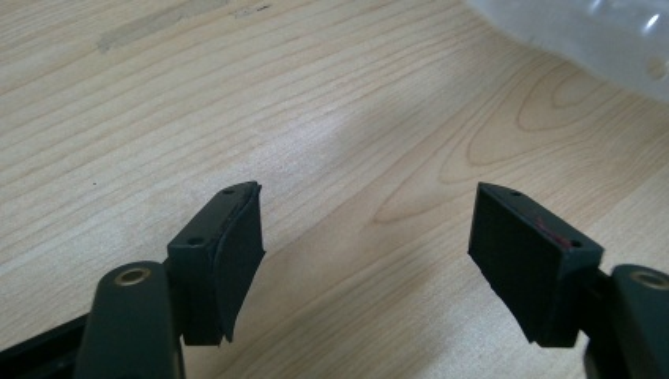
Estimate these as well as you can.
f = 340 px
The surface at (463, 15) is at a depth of 16.1 cm.
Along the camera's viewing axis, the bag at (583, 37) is 16.3 cm out.
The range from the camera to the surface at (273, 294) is 11.3 cm.
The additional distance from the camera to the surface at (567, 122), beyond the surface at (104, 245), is 3.2 cm.
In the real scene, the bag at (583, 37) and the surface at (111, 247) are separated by 22.1 cm, point to point.
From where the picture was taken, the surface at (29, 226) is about 11.4 cm away.
